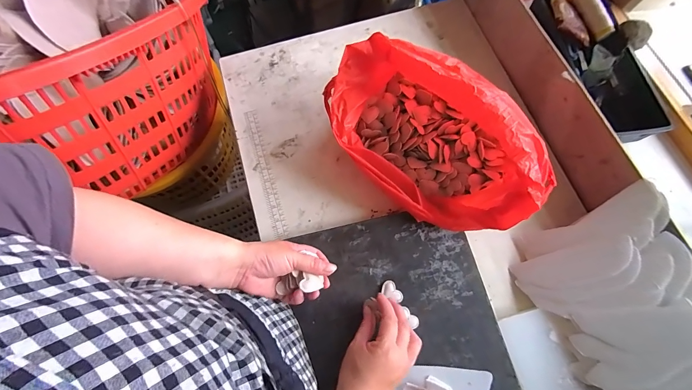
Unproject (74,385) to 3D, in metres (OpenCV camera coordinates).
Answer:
(-0.127, 0.089, 0.146)

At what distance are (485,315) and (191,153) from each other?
2.194ft

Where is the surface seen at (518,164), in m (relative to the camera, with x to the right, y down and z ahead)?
(0.215, -0.038, 0.391)

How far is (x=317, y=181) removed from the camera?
56.1cm

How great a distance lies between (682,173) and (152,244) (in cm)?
81.6

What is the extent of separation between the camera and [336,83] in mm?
477

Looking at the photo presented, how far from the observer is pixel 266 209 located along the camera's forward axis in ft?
1.782

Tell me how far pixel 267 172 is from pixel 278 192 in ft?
0.147

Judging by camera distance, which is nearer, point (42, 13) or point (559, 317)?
point (559, 317)

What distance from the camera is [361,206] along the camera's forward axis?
53.9 cm

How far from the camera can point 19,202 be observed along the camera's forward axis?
25.5cm

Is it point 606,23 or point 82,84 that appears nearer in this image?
point 82,84

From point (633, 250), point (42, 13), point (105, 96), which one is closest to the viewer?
point (633, 250)

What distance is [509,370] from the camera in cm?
43.3

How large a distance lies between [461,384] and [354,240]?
9.39 inches

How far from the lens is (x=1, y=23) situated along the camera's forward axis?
0.484 metres

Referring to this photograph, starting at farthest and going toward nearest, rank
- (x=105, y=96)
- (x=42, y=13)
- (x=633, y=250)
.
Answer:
1. (x=42, y=13)
2. (x=105, y=96)
3. (x=633, y=250)

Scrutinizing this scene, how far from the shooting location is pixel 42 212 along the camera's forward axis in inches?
10.65

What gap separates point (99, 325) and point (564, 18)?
763 mm

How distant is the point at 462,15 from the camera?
25.84 inches

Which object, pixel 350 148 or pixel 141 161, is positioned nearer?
pixel 350 148

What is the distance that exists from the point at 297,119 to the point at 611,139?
504mm

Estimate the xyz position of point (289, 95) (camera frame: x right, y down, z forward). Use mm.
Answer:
(-111, -195, 614)
